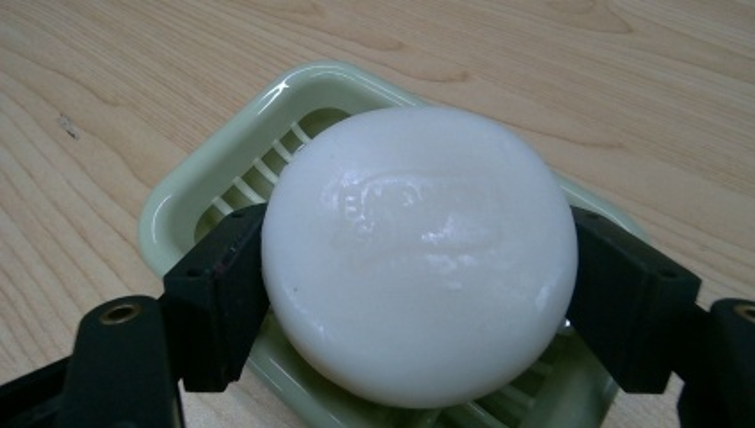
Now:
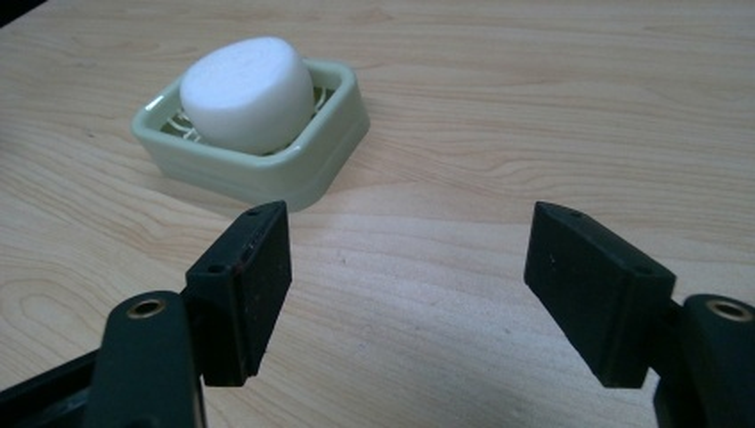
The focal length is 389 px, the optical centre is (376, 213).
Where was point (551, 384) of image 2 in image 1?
out of view
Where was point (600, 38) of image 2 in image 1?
out of view
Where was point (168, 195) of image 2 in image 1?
hidden
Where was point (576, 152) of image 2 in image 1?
out of view
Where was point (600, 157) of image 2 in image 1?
out of view
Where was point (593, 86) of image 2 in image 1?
out of view
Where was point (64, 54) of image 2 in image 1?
out of view
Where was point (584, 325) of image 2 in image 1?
on the gripper
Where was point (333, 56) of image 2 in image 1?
[519, 89]
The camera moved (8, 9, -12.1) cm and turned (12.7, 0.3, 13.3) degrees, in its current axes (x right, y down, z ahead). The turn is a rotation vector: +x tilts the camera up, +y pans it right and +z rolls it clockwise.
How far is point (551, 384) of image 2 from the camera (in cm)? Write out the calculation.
Same point in image 1: out of view, so can't triangulate
Depth ≈ 13.2 cm
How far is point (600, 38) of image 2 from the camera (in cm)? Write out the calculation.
Same point in image 1: out of view, so can't triangulate
Depth ≈ 24.2 cm
